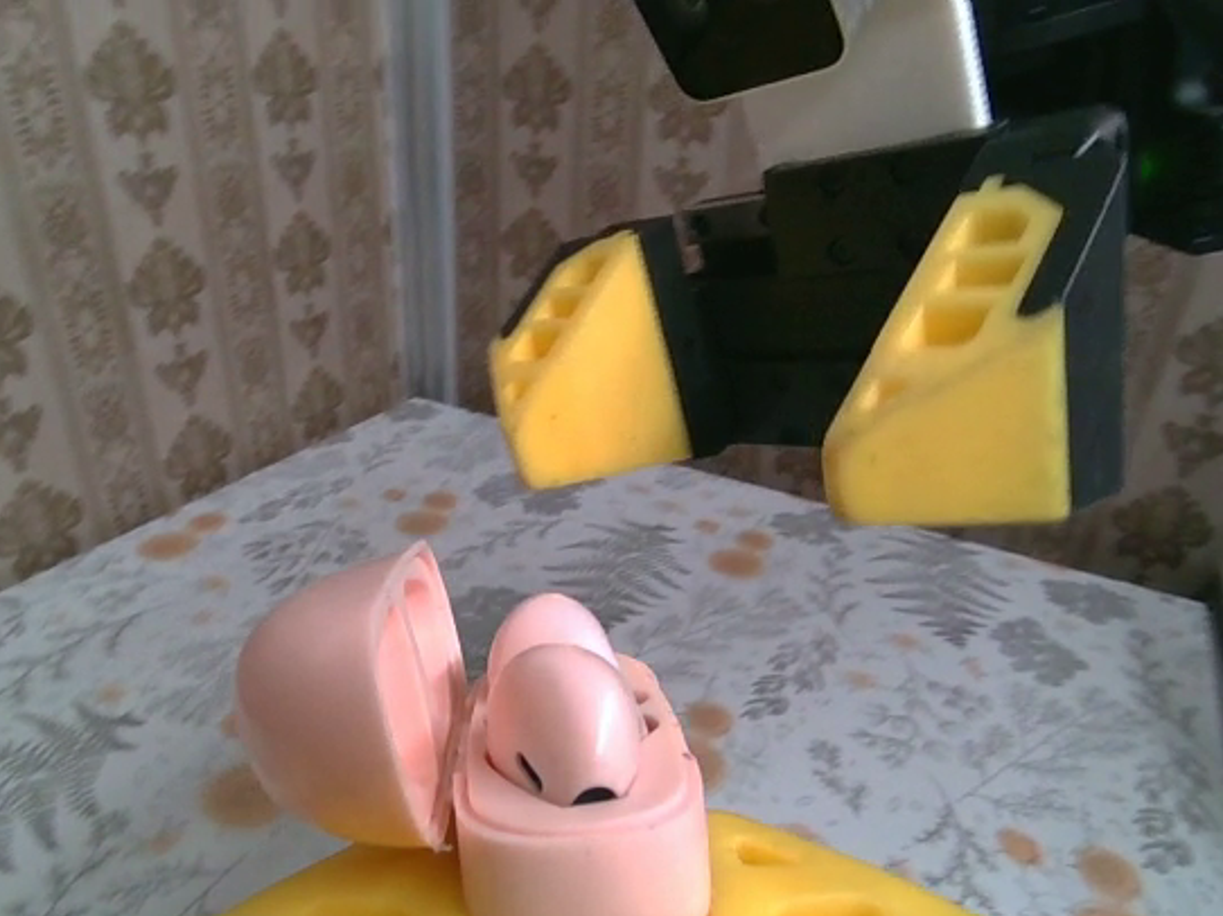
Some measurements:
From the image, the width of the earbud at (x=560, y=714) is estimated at 1.2 cm.
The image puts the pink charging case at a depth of 6.2 cm.
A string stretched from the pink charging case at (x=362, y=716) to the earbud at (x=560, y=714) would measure 1.5 cm.
